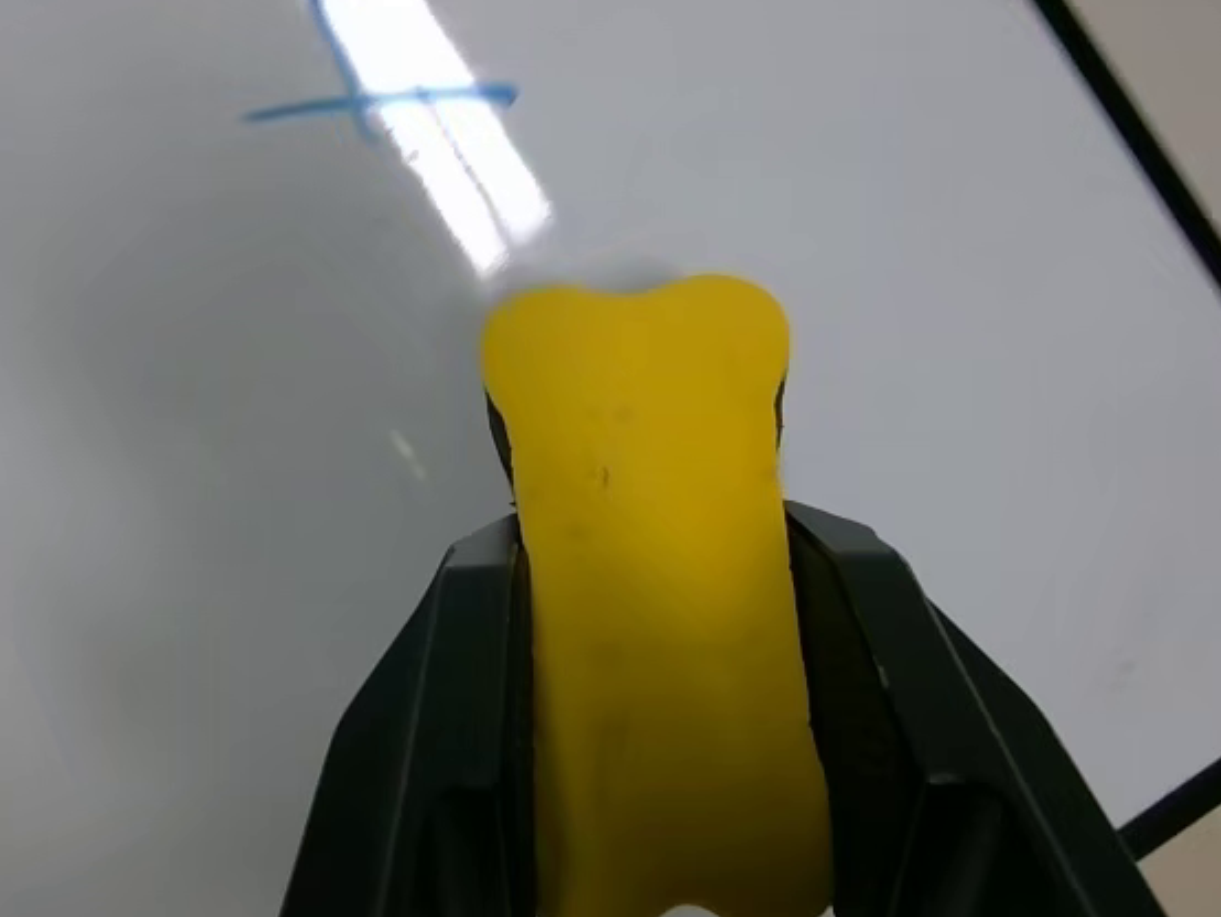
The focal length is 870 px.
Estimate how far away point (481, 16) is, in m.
0.124
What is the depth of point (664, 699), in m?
0.077
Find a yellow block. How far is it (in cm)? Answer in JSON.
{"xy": [677, 772], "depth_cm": 7.6}
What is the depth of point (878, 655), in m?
0.068
